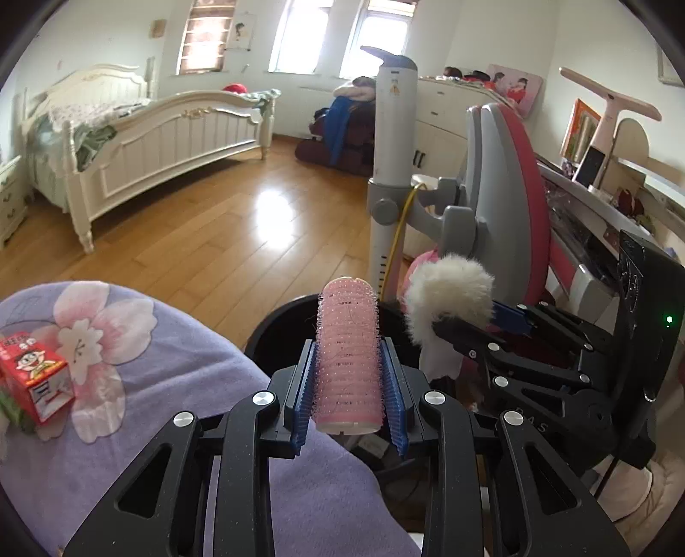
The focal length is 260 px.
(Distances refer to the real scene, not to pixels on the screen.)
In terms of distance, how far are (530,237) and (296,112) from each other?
3326mm

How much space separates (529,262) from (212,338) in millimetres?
372

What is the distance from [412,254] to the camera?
1.359 m

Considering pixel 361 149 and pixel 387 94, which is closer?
pixel 387 94

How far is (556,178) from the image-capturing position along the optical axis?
261 millimetres

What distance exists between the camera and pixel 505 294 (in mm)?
337

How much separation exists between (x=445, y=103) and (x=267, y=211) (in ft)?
5.019

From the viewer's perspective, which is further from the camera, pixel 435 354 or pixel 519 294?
pixel 519 294

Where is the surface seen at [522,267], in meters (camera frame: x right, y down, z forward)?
(0.243, -0.026, 0.302)

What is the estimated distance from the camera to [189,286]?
0.911 metres

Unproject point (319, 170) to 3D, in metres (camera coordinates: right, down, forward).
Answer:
(-0.231, -1.065, 2.266)

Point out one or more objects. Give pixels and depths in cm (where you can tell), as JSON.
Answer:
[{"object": "pom-pom", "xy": [447, 295], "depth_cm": 15.1}, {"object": "red carton", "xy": [36, 377]}, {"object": "pink hair roller", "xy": [347, 355], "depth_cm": 10.6}, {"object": "desk", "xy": [599, 223]}, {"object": "white stand", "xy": [394, 150], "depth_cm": 43.3}, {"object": "purple flowered cloth", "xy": [171, 385], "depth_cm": 13.6}]

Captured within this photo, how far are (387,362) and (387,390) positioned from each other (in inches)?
0.44

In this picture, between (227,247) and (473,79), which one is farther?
(473,79)

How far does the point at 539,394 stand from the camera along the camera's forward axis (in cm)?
9.1

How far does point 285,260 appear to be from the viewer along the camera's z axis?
116.5 cm

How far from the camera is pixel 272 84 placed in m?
2.565

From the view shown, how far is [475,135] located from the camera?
1.325 ft
